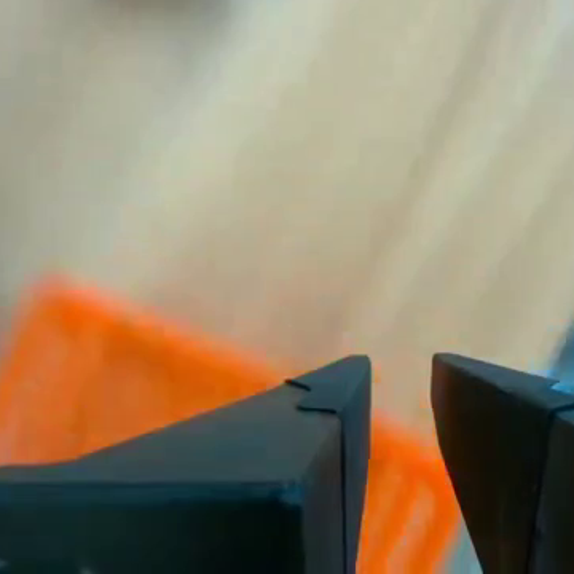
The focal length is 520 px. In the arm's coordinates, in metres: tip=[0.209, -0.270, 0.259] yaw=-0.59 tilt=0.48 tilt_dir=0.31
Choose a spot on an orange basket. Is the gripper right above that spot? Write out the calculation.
Orange basket: at (104, 375)
Spot straight below the gripper: (394, 381)
Error right in the picture ≈ -0.076 m
Error up in the picture ≈ -0.016 m
Picture right, in the arm's axes = (cos(yaw), sin(yaw)) = (cos(-0.59), sin(-0.59)) = (0.831, -0.556)
Picture up, in the arm's axes = (-sin(yaw), cos(yaw)) = (0.556, 0.831)
Move = error right * picture right + error up * picture up = -0.076 * (0.831, -0.556) + (-0.016) * (0.556, 0.831) = (-0.072, 0.029) m
Target = tip + move = (0.209, -0.270) + (-0.072, 0.029) = (0.137, -0.241) m
Length of the move = sqrt((-0.072)^2 + 0.029^2) = 0.078 m
Lined up (within 0.02 m)? 0.078 >= 0.02, so no
